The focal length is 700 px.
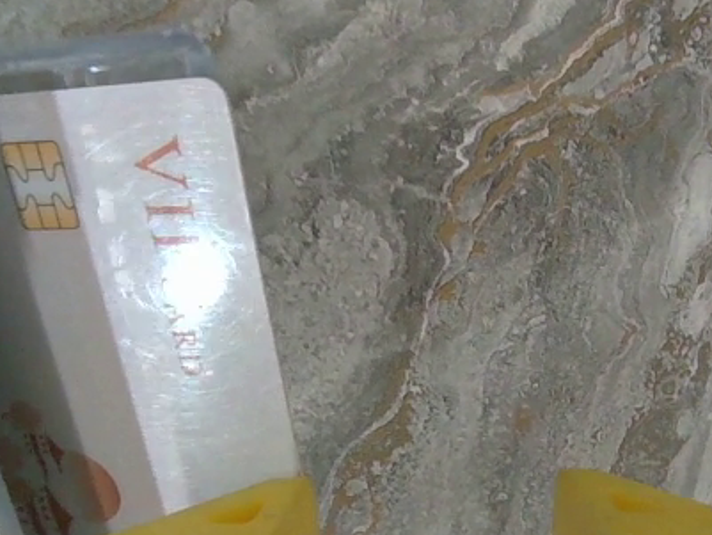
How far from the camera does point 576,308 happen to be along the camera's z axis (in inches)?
7.30

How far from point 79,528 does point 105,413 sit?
0.070 ft

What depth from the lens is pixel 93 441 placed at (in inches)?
3.86

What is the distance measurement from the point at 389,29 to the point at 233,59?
0.111 ft

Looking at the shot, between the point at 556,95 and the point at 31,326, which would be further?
the point at 556,95

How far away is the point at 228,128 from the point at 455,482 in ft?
0.457

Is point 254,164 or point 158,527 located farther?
point 254,164

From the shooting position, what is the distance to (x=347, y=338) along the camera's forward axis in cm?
16.5

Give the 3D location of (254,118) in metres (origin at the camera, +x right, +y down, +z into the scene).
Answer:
(-0.020, -0.031, 0.143)

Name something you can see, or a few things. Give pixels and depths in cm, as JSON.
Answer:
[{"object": "whitish-pink credit card", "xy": [142, 295], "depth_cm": 8.7}]

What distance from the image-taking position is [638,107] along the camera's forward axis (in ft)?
0.567

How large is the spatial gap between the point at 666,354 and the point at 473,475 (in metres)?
0.070

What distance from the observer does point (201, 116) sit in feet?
0.257

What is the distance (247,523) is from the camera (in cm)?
7.9

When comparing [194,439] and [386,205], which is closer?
[194,439]

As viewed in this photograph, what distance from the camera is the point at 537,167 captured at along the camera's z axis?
168 millimetres

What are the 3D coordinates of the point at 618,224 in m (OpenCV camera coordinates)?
(0.071, -0.012, 0.182)

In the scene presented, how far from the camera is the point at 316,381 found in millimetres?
166
